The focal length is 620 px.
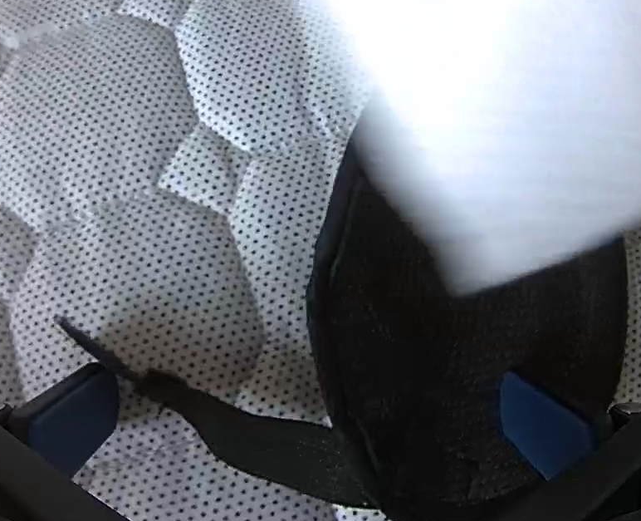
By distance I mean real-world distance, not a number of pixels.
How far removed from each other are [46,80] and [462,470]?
0.562 ft

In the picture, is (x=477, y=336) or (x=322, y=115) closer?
(x=477, y=336)

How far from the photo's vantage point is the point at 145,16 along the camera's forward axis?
19.5 centimetres

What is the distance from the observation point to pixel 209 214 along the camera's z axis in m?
0.171

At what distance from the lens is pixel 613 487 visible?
0.073 meters

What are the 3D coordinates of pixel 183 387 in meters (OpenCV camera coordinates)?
(-0.035, 0.033, 0.153)

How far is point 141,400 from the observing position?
150 mm

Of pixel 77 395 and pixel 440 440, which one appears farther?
pixel 440 440

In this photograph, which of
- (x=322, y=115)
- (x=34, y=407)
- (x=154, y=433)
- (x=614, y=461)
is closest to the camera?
(x=614, y=461)

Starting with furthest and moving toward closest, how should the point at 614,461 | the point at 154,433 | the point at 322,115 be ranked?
the point at 322,115 → the point at 154,433 → the point at 614,461

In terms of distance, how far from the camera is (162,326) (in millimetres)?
157

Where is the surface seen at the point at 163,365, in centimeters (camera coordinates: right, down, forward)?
(-4.0, 2.7, 15.4)

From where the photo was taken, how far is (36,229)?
0.165 metres

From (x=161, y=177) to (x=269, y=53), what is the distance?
5.6cm

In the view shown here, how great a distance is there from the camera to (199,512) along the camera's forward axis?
0.141 meters

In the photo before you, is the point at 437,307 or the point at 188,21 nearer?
the point at 437,307

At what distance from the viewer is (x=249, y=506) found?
0.143 m

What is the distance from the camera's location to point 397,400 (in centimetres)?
15.5

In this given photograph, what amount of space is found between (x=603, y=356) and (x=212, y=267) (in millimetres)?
113

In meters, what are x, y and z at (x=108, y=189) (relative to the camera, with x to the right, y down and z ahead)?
(-0.061, -0.020, 0.171)

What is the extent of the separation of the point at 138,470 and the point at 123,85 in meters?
0.116

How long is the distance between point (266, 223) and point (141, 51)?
75 millimetres

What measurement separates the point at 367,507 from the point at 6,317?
108 millimetres
